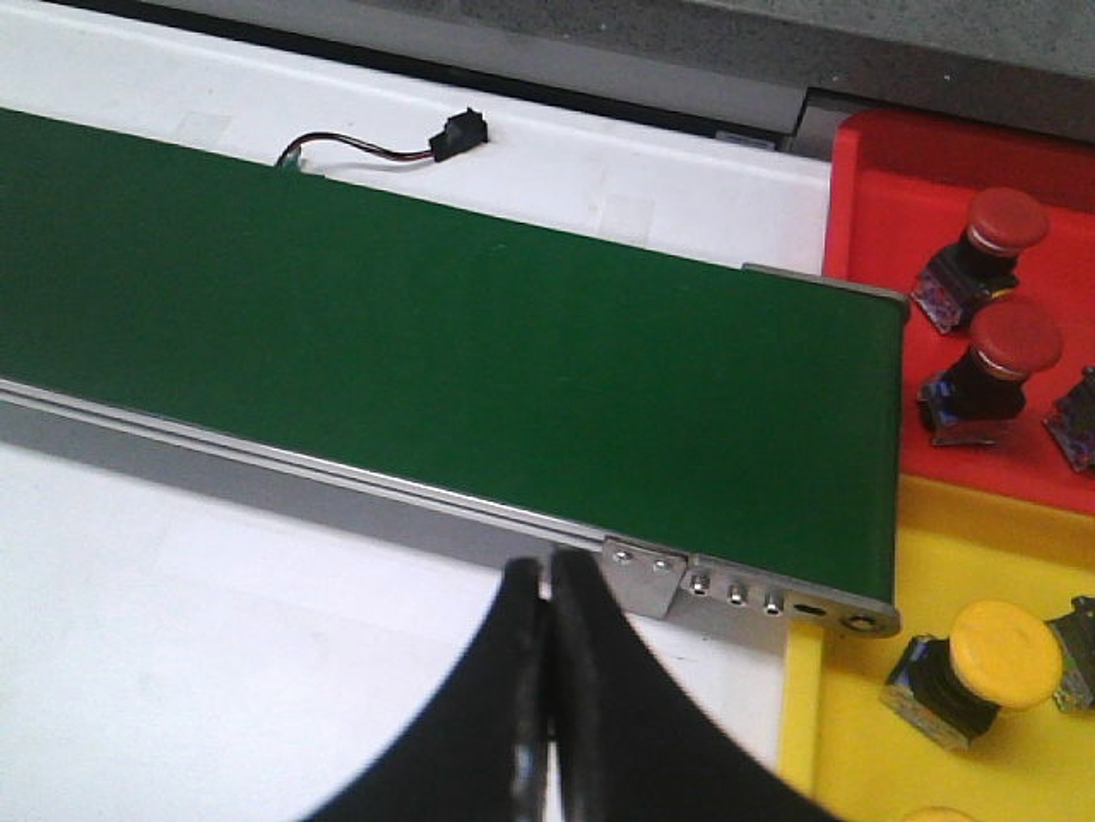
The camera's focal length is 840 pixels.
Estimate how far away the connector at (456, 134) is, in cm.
54.2
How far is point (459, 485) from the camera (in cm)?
33.4
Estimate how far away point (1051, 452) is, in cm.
42.5
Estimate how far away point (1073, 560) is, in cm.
39.1
